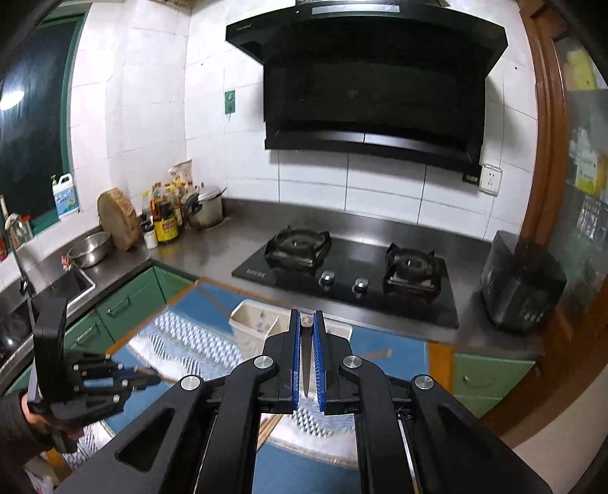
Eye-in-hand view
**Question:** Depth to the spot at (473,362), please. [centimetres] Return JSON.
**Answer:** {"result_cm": 49}

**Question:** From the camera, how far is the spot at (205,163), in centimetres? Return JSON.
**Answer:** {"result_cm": 119}

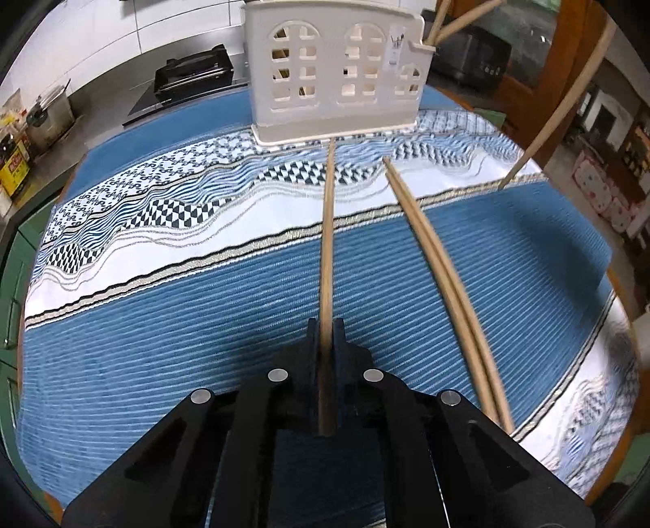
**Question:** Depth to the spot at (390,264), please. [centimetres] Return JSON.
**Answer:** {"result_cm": 16}

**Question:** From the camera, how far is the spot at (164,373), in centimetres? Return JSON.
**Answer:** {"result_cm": 11}

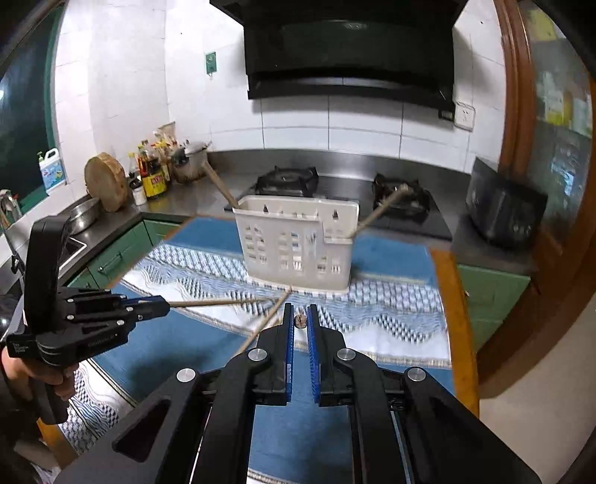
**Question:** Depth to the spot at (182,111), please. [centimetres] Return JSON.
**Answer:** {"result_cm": 104}

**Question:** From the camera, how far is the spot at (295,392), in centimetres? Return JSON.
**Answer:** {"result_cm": 25}

